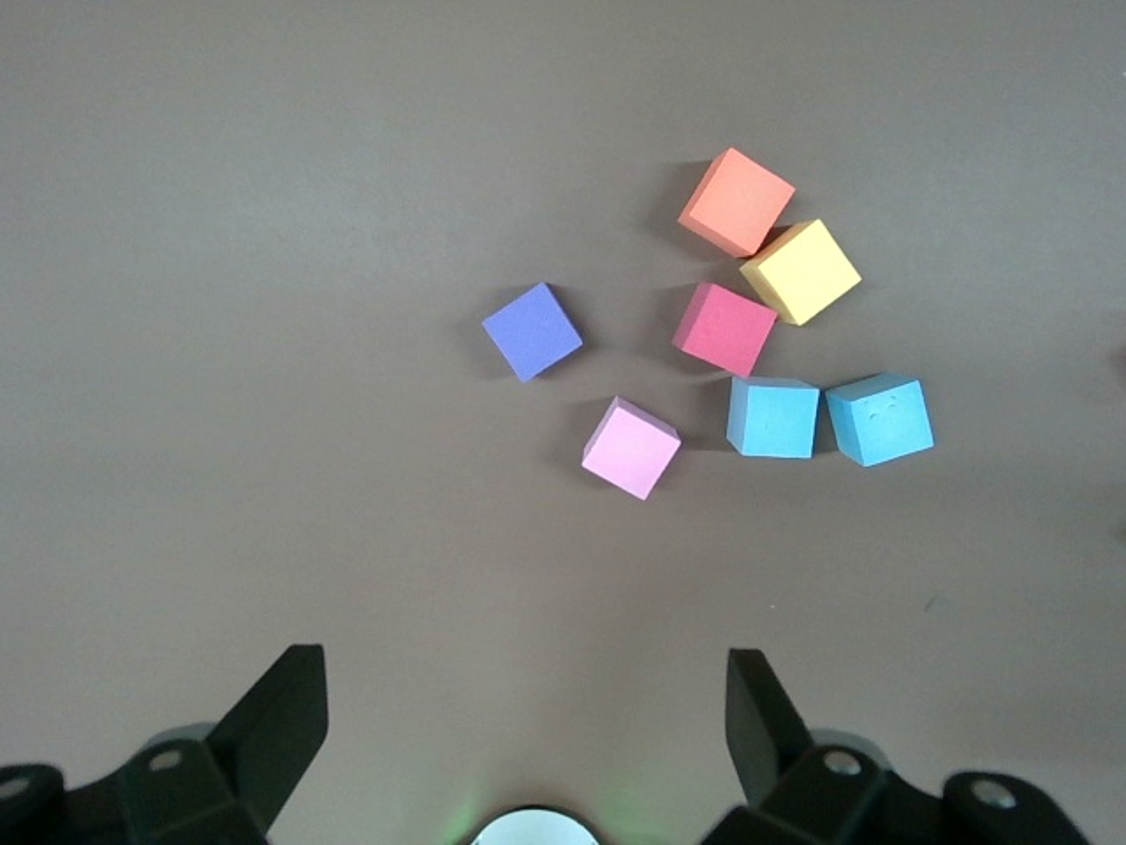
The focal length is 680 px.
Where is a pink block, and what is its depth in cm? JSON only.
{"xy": [630, 448], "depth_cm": 57.9}
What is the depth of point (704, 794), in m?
0.720
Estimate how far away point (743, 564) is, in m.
0.664
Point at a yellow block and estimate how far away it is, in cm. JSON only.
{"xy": [803, 271], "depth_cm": 54.7}
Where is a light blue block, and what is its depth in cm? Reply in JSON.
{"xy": [882, 423], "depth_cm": 57.1}
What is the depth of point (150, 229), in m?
0.603
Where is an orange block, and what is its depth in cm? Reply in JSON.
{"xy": [741, 198], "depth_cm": 53.7}
